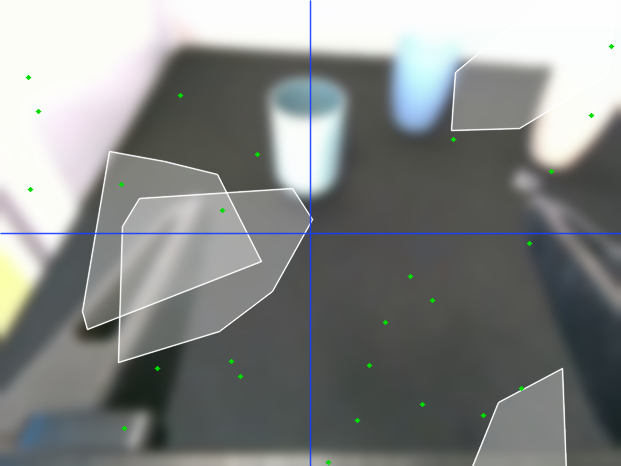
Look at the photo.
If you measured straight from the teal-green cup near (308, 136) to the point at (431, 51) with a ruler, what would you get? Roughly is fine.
225mm
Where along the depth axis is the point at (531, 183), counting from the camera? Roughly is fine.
457mm
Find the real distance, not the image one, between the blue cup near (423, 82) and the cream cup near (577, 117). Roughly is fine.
164mm
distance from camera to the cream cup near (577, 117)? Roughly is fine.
421mm
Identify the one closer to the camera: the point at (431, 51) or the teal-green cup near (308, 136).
the teal-green cup near (308, 136)
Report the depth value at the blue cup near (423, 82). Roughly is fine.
462mm
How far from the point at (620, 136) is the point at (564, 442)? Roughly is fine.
432mm
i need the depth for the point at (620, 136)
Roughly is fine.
524mm
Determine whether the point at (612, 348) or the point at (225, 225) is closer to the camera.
the point at (612, 348)
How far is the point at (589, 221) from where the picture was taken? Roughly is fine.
420mm
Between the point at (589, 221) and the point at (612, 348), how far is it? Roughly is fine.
411mm
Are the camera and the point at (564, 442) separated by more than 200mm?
yes
